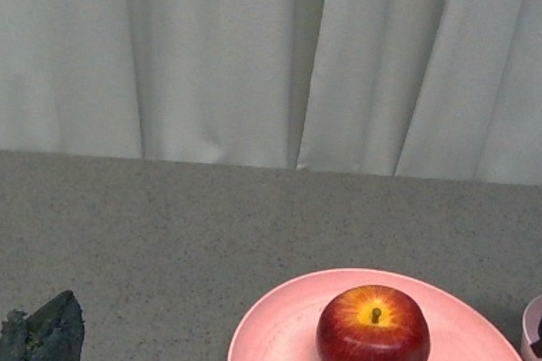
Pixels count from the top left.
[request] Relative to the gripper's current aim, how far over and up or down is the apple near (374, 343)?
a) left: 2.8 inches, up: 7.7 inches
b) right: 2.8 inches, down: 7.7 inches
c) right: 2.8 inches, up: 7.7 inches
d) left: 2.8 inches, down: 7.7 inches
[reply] b
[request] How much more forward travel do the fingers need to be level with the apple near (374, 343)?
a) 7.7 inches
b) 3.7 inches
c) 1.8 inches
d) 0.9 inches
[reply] a
